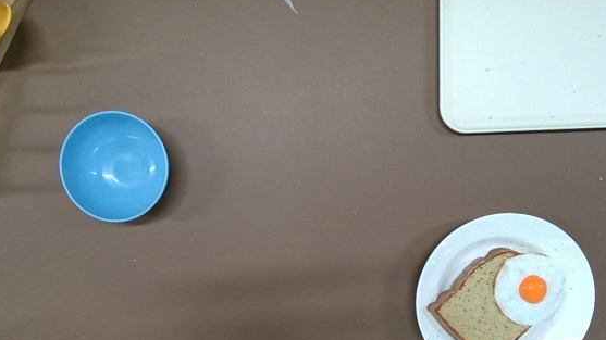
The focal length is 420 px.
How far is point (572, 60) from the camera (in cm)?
52.3
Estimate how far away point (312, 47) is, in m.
0.535
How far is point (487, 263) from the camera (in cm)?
52.9
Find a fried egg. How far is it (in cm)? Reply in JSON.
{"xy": [530, 280], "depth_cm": 51.8}
